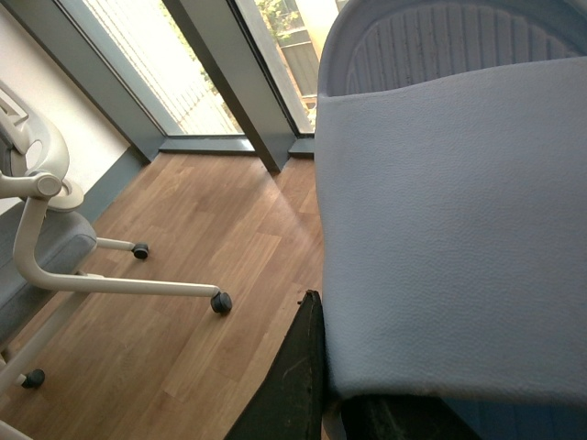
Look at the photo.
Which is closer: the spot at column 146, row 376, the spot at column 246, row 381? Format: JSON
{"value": "spot at column 246, row 381"}
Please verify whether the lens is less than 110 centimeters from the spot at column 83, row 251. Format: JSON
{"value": true}
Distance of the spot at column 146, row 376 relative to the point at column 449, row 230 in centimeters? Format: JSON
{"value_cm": 104.7}
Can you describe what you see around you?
I see a room with a wood-look floor and tall windows with dark frames along the far side. A chair with a pale frame and casters is on the left, and a large pale blue-grey padded object fills much of the right side. Dark pointed shapes, likely my gripper's fingers, show at the bottom.
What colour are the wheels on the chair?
The chair's wheels are black.
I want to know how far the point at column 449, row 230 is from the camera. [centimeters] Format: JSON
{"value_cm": 6.6}
